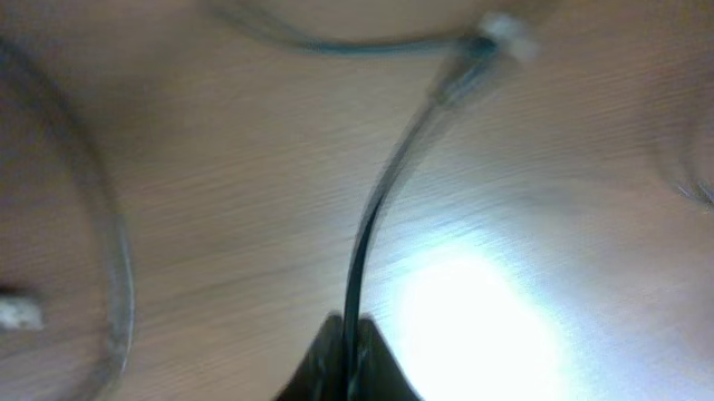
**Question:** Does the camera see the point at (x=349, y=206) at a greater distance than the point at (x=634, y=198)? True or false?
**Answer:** false

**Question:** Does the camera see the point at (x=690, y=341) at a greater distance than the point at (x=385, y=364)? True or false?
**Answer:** true

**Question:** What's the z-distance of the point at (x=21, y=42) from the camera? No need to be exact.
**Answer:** Close to 14cm.

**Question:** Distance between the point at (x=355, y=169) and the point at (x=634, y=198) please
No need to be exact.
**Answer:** That's roughly 19cm.

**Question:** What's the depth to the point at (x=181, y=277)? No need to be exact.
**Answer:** Estimated at 17cm.

